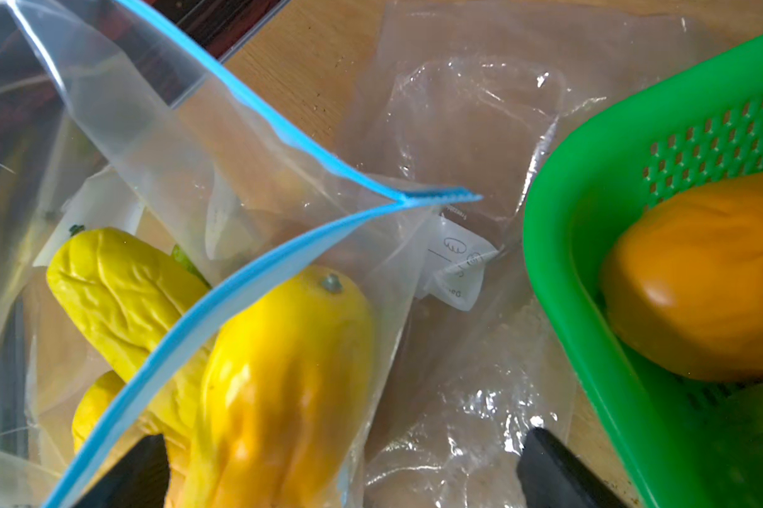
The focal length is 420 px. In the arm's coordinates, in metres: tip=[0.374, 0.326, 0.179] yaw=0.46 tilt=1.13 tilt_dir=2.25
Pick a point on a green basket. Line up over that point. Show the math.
Green basket: pixel (573, 231)
Going straight down, the gripper lands at: (468, 503)
Gap right in the image ~ 0.073 m
Gap up in the image ~ 0.085 m
Image right, in the arm's axes = (cos(yaw), sin(yaw)) = (cos(0.46), sin(0.46)) = (0.896, 0.444)
Image up, in the arm's axes = (-sin(yaw), cos(yaw)) = (-0.444, 0.896)
Move = gap right * image right + gap up * image up = 0.073 * (0.896, 0.444) + 0.085 * (-0.444, 0.896) = (0.028, 0.109) m
Target = tip + move = (0.374, 0.326) + (0.028, 0.109) = (0.402, 0.435) m
Length of the move = sqrt(0.028**2 + 0.109**2) = 0.113 m
Already lined up (within 0.02 m)? 0.113 >= 0.02, so no
